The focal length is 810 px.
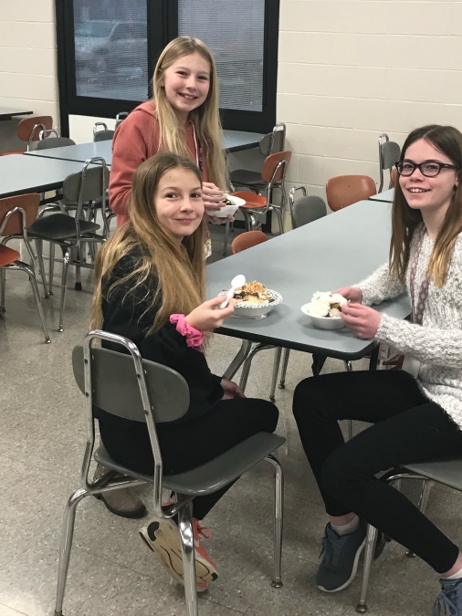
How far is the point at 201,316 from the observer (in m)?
1.82

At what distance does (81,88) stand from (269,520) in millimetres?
4944

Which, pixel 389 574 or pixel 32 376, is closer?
pixel 389 574

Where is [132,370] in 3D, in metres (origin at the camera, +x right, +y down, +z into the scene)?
(-0.20, 0.13, 1.69)

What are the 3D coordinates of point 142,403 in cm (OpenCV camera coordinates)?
(-18, 20, 170)

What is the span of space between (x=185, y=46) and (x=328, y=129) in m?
3.27

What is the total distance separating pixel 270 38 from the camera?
5.59m

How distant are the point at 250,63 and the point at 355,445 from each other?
14.4 ft

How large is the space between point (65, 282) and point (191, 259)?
2357 millimetres

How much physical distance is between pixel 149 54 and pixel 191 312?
481 cm

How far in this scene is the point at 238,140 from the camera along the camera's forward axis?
5.37m

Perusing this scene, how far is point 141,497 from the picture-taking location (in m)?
2.52

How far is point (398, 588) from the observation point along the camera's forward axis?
216cm

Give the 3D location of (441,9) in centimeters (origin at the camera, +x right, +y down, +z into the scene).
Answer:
(129, -183, 487)

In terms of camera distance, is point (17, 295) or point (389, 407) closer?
point (389, 407)

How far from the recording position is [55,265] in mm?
5098

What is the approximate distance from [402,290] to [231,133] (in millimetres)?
3730

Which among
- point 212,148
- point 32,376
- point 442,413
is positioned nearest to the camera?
point 442,413

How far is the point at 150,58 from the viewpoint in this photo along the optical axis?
6207mm

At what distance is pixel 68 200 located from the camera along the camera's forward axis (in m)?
4.02

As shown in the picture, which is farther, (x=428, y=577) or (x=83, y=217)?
(x=83, y=217)

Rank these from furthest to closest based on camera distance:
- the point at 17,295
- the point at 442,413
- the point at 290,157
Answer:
the point at 290,157
the point at 17,295
the point at 442,413

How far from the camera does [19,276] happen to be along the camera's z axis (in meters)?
4.80
